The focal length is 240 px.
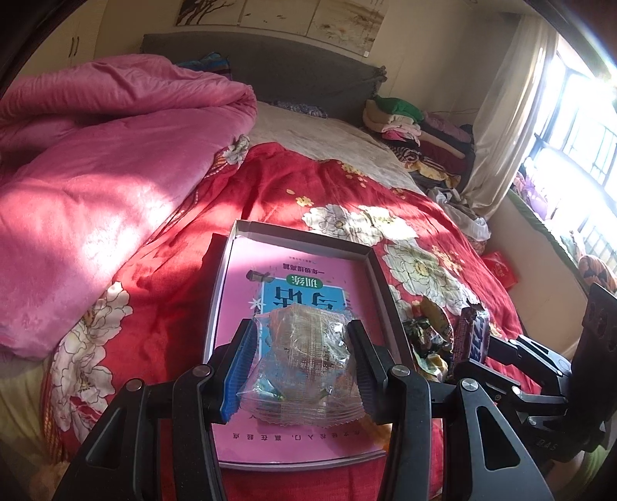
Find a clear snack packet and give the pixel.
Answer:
[305,362]

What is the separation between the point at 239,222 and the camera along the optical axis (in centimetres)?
32.9

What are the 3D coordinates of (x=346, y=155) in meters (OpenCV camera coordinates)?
(0.171, -0.437, 0.878)

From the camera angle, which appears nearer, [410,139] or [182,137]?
[182,137]

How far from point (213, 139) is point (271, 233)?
33.6 cm

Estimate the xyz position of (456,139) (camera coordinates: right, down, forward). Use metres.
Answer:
(1.259, -1.030, 1.465)

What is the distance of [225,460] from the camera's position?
142 millimetres

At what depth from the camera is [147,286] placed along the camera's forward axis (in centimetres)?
24.2

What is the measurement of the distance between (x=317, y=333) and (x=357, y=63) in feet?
7.360

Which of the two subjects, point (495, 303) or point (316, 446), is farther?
point (495, 303)

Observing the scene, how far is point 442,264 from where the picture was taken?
455 mm

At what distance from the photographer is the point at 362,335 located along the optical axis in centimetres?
10.0

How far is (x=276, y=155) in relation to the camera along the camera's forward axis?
60.2 centimetres

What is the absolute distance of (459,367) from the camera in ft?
0.408

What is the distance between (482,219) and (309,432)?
167.5 centimetres

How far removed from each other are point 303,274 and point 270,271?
0.047 meters

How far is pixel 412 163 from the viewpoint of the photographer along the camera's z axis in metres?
1.493

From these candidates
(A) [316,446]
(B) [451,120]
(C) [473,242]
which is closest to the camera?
(A) [316,446]
